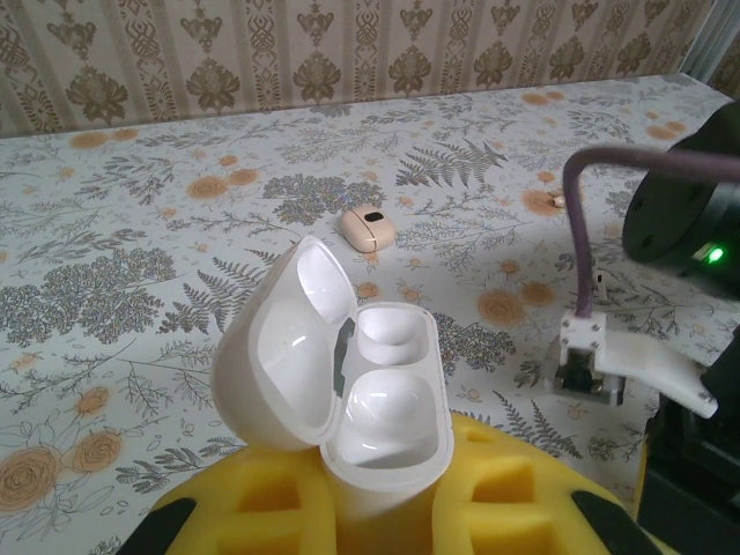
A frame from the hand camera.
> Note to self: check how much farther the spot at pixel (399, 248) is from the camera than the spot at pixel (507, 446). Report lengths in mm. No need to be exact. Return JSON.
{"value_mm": 364}
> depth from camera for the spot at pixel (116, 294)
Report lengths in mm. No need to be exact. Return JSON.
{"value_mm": 377}
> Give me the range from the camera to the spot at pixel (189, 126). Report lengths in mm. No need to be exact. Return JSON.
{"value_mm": 569}
